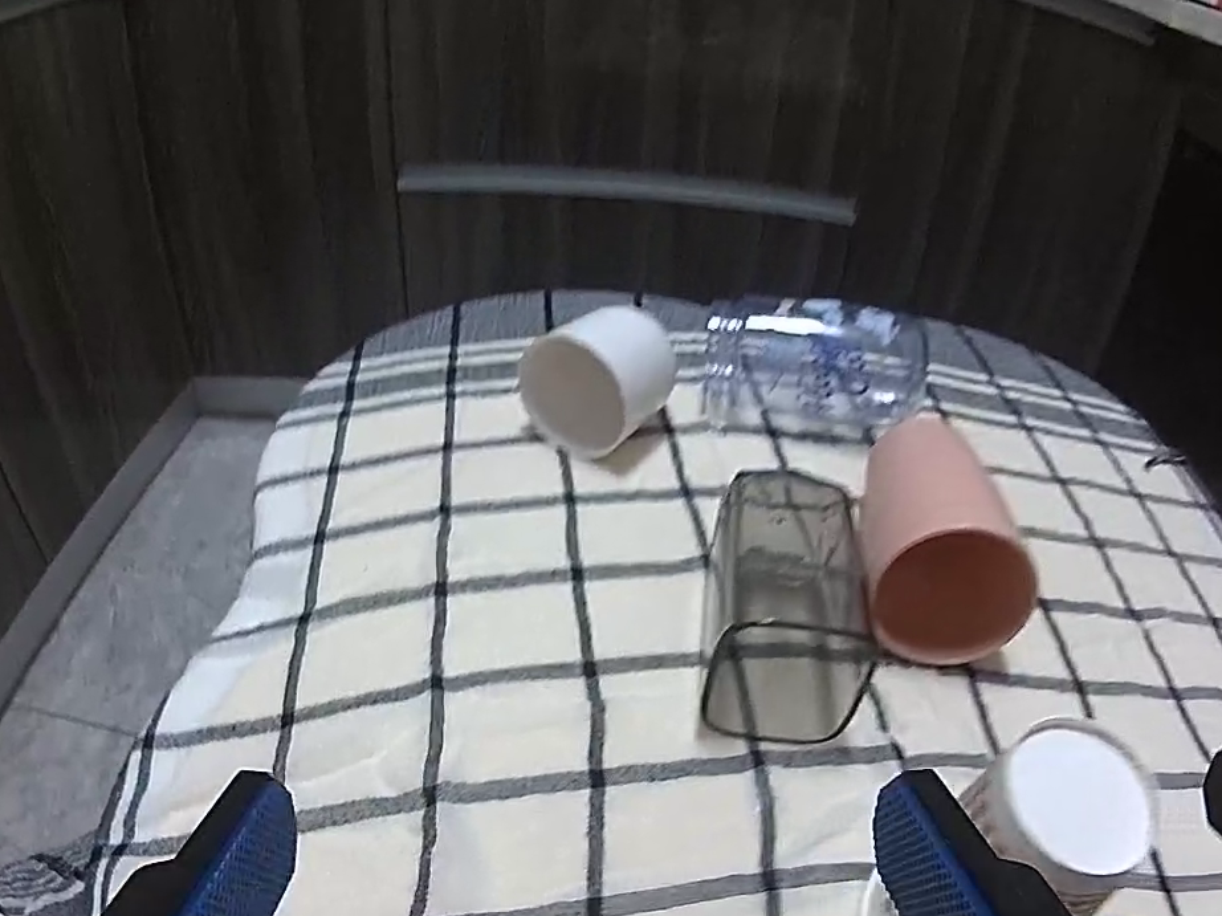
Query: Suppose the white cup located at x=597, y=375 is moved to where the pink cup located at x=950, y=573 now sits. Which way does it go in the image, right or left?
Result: Right.
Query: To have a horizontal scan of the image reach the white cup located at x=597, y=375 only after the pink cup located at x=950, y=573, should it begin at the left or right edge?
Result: Right.
